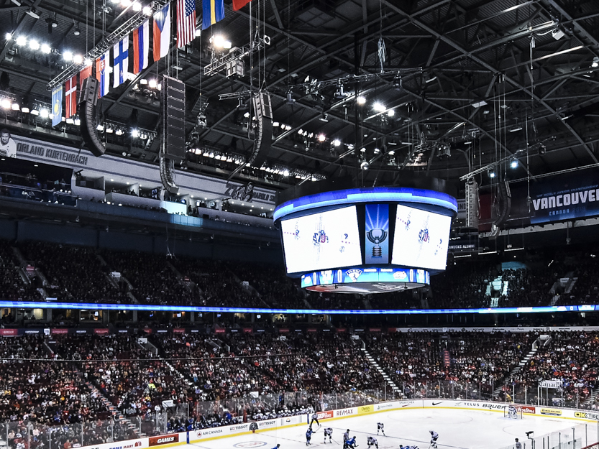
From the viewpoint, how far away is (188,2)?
15.3 meters

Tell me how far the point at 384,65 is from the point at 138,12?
13.3 metres

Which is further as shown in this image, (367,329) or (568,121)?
(367,329)

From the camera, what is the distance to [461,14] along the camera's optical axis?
1104 inches

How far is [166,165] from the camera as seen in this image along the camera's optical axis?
53.8 feet

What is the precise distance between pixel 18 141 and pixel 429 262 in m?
24.5

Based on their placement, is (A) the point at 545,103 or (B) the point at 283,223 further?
(A) the point at 545,103

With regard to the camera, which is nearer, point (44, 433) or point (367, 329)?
point (44, 433)

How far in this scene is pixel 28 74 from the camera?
32.0m

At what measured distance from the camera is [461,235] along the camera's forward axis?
5742 centimetres

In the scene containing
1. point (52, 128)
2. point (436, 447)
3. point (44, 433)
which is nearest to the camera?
point (44, 433)

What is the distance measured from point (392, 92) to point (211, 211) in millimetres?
20184

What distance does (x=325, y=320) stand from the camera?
197ft

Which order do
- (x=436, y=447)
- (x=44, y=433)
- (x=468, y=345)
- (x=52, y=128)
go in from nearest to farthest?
(x=44, y=433)
(x=436, y=447)
(x=52, y=128)
(x=468, y=345)

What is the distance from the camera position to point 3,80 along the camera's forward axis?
109 ft

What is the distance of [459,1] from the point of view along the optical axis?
27.2m

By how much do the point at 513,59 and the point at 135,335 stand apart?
97.7 feet

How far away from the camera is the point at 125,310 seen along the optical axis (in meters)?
47.2

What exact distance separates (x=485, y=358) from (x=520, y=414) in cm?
1283

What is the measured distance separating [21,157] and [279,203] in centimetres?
1881

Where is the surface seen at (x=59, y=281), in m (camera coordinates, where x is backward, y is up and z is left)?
(-43.56, -4.21, 17.36)

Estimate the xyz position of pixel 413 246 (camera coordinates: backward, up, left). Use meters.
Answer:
(-23.19, -0.92, -4.05)

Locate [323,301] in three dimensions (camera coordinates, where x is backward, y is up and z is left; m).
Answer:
(-59.35, -7.55, -2.09)
